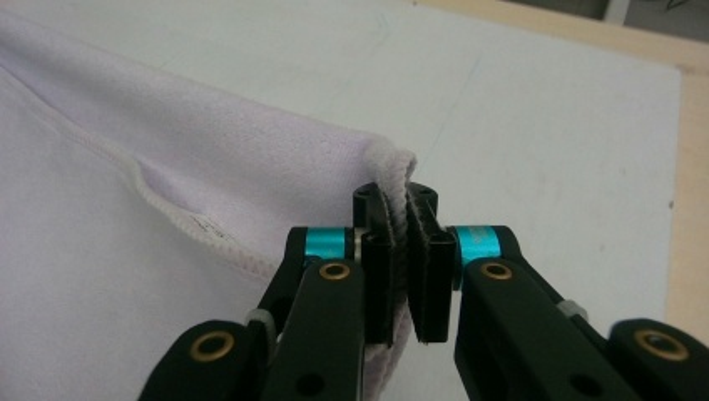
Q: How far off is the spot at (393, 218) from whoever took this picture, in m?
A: around 0.100 m
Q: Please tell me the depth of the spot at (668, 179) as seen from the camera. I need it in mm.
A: around 194 mm
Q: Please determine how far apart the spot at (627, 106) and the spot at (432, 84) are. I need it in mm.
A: around 122 mm
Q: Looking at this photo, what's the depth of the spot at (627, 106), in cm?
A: around 22.6 cm
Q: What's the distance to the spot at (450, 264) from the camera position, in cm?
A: around 7.9 cm
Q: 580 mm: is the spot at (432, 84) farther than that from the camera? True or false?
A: false
